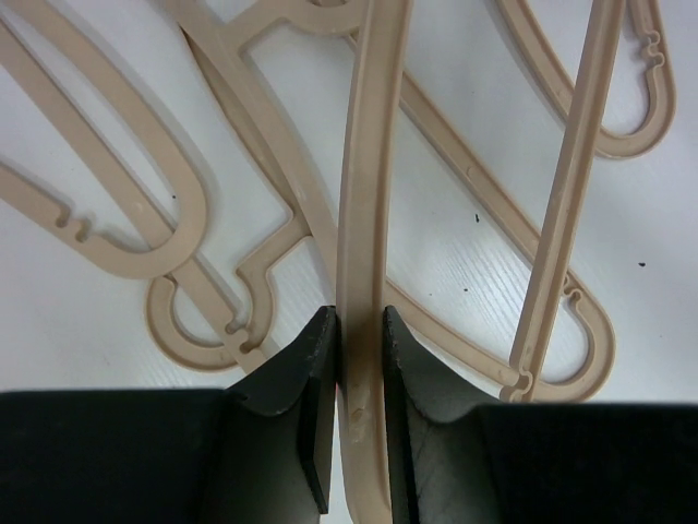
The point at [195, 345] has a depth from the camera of 0.262 m.
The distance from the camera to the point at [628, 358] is 0.290 m.
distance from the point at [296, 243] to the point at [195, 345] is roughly 0.088 m
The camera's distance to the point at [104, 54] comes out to 0.258 m.
